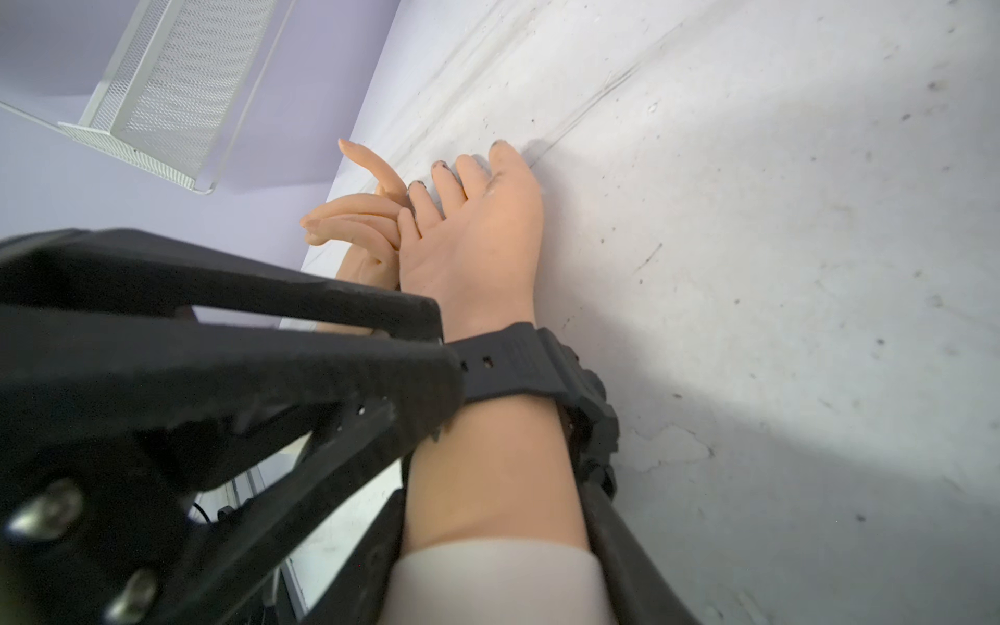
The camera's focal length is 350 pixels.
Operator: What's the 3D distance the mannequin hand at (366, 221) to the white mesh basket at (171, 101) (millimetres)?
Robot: A straight line from the mannequin hand at (366, 221) to the white mesh basket at (171, 101) would be 270 mm long.
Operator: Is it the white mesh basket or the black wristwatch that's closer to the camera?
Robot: Between the black wristwatch and the white mesh basket, the nearer to the camera turns out to be the black wristwatch.
